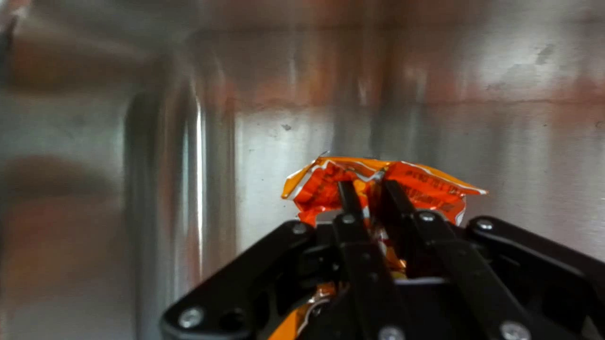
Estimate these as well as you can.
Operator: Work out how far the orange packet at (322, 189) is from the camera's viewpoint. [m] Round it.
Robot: 0.16m.
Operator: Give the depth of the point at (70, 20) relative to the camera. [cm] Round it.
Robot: 12cm.
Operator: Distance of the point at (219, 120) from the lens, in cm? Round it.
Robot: 20cm.
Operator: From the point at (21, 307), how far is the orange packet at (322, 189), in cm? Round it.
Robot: 12cm.
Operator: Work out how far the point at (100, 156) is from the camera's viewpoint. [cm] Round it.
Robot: 15cm.
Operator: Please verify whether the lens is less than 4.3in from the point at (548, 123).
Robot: Nope.
